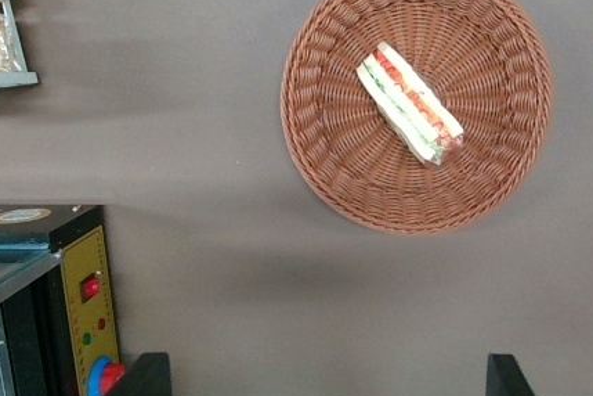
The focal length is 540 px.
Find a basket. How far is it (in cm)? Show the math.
Location: (328, 128)
Opposite edges: (281, 96), (552, 96)
Apparent span = 552 − 281 = 271 px
Real span ≈ 29.1 cm
Depth = focal length × real span / apparent span = 540 × 29.1 / 271 = 58.0 cm
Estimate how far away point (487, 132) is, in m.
0.627
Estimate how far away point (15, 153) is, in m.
0.642
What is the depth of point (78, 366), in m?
0.591
